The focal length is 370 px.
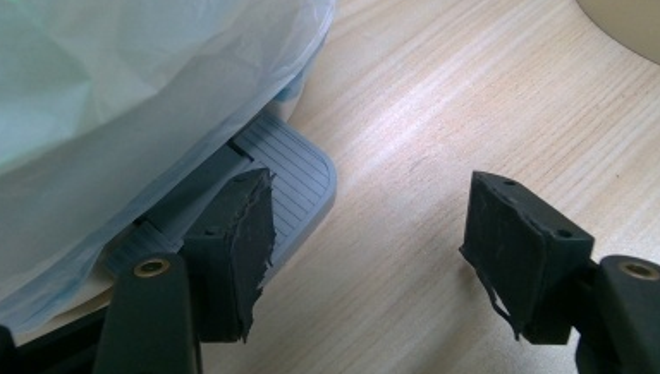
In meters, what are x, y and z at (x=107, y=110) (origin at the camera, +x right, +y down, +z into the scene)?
(-0.025, -0.009, 0.043)

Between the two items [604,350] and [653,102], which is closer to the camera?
[604,350]

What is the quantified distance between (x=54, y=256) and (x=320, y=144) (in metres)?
0.084

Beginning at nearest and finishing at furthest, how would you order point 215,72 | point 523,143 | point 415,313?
point 215,72 → point 415,313 → point 523,143

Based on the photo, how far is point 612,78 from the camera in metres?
0.135

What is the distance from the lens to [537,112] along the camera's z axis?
13.2 cm

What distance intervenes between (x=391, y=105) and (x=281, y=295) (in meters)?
0.080

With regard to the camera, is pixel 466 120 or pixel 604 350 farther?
pixel 466 120

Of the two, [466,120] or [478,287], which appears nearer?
[478,287]

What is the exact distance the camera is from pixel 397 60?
0.153 meters

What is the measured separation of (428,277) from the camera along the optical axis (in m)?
0.109

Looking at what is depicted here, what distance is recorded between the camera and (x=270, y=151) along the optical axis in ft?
0.402

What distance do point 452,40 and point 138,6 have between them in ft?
0.460

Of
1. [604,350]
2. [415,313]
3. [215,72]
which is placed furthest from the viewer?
[415,313]

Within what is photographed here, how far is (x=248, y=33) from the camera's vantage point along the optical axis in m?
0.080

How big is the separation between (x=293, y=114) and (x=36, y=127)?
0.364 ft

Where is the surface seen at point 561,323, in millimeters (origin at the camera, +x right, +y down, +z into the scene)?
(43, 26, 69)

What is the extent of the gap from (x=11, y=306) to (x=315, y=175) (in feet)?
0.258

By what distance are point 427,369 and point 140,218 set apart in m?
0.094

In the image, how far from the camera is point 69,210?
0.245 ft

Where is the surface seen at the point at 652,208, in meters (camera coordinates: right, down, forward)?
(0.098, 0.007, 0.110)

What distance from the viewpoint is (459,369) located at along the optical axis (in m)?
0.097

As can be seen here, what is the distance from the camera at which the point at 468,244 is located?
0.339 feet
